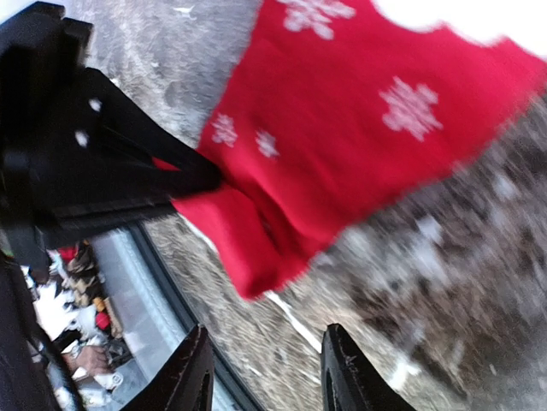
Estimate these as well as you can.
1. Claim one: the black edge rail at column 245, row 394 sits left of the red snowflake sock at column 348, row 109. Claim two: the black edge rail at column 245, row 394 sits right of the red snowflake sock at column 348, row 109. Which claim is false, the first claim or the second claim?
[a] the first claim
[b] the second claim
b
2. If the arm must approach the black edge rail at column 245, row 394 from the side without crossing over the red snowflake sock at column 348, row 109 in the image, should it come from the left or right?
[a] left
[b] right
a
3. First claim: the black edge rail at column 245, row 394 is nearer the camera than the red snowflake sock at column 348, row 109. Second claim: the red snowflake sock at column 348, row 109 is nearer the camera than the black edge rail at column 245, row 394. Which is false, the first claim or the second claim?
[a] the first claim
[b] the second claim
a
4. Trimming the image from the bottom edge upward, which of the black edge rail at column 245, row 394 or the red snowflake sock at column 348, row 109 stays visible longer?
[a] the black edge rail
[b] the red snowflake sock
b
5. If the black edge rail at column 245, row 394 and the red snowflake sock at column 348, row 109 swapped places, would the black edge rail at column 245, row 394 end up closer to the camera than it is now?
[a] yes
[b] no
a
